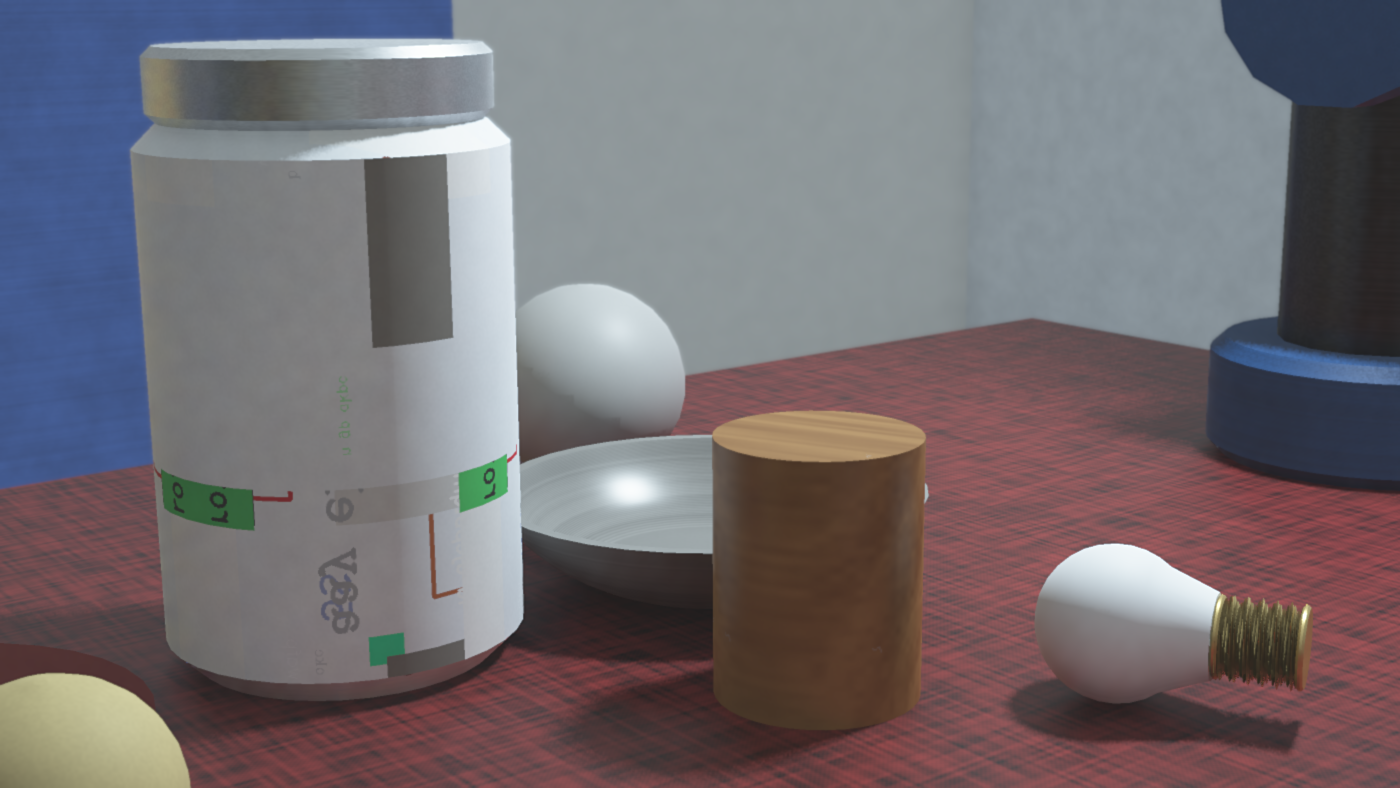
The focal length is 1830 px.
Estimate, in the real 3D scene, the distance from the surface at (368, 182) to the ball near (593, 370).
~0.160 meters.

Give me the range from the camera to the jar near (330, 361).
~0.343 meters.

What distance separates the surface at (1285, 152) from the camera?
~3.763 meters.

What depth does the camera see the bulb near (1159, 629) at?
~0.344 meters.

is the camera less than 0.6 meters away from the cylinder near (818, 568)
Reply YES or NO.
YES.

